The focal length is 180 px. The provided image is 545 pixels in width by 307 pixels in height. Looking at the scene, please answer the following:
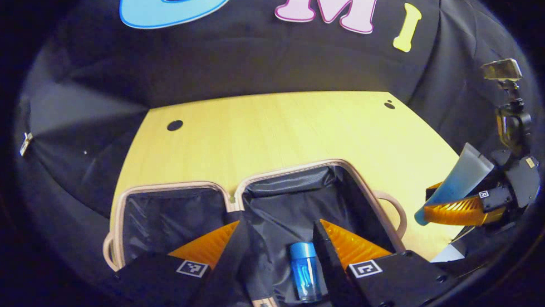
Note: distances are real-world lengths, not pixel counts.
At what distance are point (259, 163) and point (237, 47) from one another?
367mm

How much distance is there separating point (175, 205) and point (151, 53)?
1.510 feet

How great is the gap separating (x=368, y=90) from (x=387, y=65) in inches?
6.61

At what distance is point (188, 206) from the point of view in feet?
0.903

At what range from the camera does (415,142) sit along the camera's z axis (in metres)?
0.483

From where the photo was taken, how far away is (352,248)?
0.281 ft

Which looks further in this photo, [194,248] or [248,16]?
[248,16]

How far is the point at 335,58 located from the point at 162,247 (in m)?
0.736

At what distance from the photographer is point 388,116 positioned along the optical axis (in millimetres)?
590

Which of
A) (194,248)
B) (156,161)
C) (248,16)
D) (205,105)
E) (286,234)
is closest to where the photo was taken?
(194,248)

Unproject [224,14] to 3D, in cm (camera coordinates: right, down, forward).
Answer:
(-13.2, -39.0, 30.6)

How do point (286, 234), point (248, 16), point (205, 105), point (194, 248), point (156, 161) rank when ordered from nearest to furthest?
point (194, 248) → point (286, 234) → point (248, 16) → point (156, 161) → point (205, 105)

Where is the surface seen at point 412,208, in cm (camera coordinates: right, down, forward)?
(32.8, 15.7, 31.2)

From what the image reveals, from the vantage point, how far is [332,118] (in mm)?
554

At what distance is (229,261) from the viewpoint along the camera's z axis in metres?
0.081

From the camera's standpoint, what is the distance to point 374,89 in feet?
2.263

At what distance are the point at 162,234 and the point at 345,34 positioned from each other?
0.744 m

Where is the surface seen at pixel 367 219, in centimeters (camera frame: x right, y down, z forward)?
(15.0, 12.4, 24.6)

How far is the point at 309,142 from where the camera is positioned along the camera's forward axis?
47.3 centimetres

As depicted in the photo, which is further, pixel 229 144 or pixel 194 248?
pixel 229 144

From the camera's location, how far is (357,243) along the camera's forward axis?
0.296 ft

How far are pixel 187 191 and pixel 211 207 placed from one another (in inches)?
2.16

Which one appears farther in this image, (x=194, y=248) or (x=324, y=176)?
(x=324, y=176)
